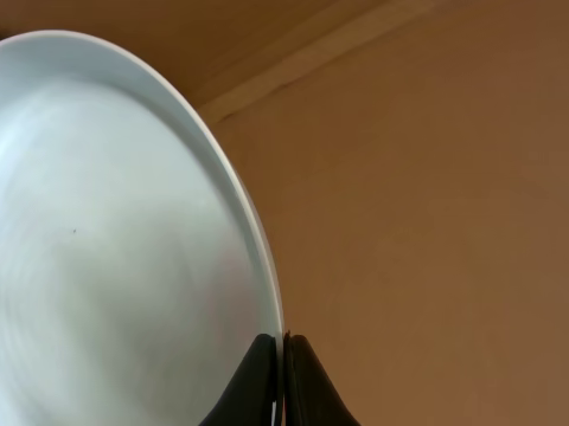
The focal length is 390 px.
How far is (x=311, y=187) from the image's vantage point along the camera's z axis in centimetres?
41.1

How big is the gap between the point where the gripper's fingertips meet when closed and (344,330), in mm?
298

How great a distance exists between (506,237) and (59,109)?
1.065ft

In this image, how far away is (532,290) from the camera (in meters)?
0.304

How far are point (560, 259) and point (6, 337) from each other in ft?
1.163

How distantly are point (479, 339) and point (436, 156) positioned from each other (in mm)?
160

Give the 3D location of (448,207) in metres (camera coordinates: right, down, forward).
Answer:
(0.145, -0.005, 0.341)

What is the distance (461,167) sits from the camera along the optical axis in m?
0.339

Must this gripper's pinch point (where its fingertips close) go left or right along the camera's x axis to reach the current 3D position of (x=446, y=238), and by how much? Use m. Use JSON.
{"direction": "right", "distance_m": 0.144}

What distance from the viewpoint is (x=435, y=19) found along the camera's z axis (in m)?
0.363

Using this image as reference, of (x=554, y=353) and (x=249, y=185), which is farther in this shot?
(x=249, y=185)

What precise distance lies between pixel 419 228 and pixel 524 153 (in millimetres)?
104

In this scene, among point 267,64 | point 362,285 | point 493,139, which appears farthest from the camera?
point 267,64

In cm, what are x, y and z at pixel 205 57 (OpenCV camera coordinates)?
(-8.5, -16.8, 41.2)

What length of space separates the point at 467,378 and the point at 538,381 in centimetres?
5.0

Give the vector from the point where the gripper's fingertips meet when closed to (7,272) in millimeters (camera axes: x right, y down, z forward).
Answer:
(-105, -12, 50)

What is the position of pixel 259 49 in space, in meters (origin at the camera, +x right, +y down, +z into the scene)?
(-0.028, -0.178, 0.415)

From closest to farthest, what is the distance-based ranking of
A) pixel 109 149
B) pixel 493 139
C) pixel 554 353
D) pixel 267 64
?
1. pixel 109 149
2. pixel 554 353
3. pixel 493 139
4. pixel 267 64

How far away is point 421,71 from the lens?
365 mm

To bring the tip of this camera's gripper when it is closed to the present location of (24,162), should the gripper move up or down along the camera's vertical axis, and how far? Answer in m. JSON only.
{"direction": "up", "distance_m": 0.053}

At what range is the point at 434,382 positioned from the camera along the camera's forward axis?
33.1cm

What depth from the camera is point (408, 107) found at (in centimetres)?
36.8

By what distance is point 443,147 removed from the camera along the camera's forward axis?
13.72 inches

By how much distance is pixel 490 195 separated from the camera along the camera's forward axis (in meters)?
0.326

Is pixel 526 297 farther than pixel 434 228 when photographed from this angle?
No

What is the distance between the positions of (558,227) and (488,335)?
0.332 feet

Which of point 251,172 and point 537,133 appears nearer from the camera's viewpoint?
point 537,133
